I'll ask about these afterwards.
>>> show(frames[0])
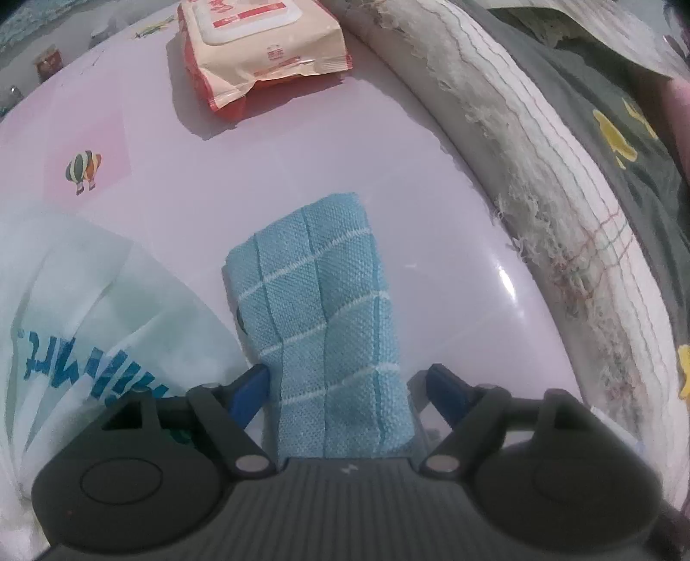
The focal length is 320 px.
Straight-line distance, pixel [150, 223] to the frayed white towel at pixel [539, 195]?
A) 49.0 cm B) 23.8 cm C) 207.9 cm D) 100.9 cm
B
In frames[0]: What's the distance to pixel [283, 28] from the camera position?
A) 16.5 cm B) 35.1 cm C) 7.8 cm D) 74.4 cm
A
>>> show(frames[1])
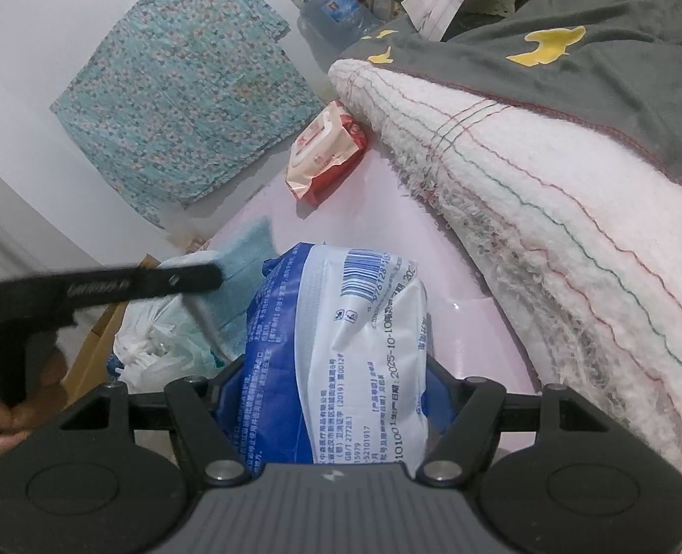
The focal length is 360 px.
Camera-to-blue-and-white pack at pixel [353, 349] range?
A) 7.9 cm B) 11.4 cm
B
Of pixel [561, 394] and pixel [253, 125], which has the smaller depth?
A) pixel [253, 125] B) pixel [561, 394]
B
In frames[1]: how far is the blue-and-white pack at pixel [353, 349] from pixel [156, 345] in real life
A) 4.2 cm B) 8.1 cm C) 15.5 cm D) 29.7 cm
D
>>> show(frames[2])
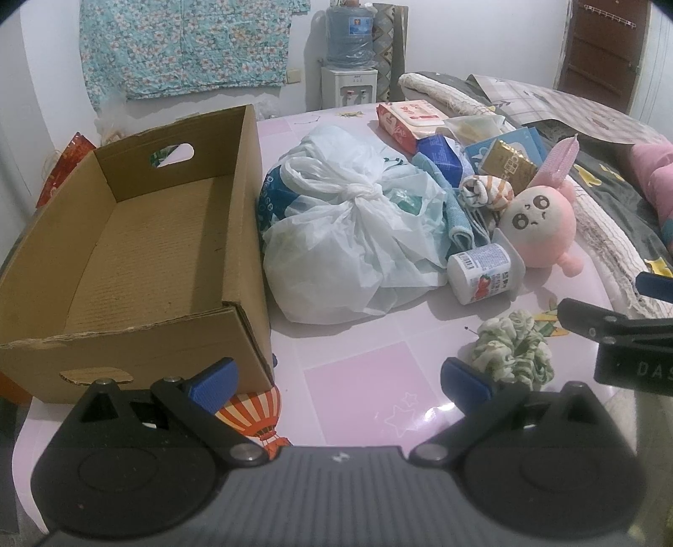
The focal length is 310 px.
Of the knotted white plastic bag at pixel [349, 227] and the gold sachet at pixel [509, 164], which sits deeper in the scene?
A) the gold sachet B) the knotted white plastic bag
A
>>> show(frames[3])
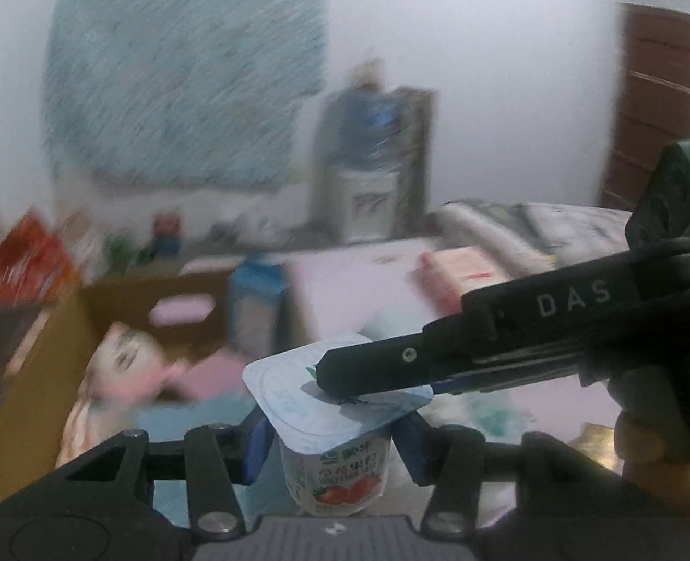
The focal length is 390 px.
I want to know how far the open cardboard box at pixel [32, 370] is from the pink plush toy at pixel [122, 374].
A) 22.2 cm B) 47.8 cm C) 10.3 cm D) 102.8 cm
C
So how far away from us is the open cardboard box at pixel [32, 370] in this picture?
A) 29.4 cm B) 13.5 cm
A
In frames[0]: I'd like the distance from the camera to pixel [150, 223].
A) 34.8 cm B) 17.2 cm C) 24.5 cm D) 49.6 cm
B
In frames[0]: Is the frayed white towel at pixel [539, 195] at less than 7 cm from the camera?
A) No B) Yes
A
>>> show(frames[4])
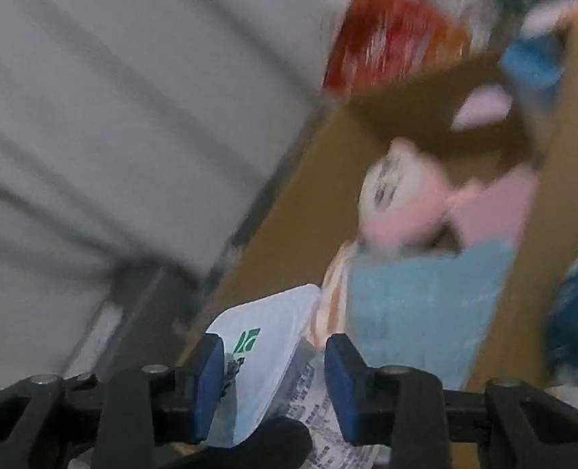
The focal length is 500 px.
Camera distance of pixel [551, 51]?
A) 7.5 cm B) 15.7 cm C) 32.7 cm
C
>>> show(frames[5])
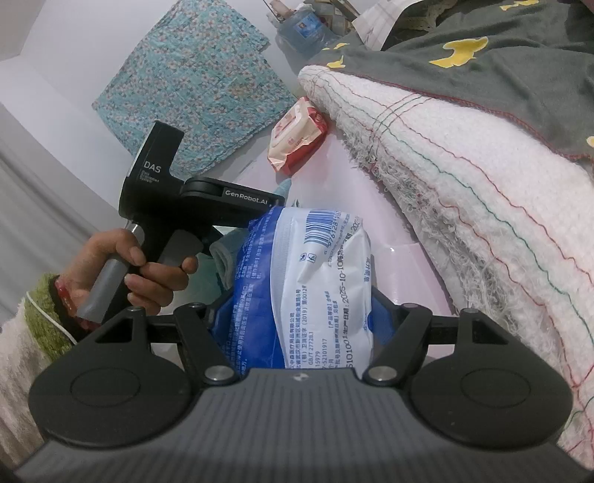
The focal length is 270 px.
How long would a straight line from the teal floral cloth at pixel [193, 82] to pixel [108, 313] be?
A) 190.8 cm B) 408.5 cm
A
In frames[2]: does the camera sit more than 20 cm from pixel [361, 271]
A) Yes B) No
A
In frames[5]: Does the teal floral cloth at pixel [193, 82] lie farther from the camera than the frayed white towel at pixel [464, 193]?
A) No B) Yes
B
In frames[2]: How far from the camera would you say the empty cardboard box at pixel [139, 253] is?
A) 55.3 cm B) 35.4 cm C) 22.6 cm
B
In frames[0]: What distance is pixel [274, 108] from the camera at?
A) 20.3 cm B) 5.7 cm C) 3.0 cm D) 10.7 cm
A
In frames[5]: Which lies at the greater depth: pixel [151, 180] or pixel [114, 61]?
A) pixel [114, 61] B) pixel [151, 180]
A
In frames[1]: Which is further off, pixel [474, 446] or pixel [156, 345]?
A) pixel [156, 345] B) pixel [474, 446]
A
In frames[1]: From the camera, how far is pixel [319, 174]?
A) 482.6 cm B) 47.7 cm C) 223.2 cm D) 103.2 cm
B
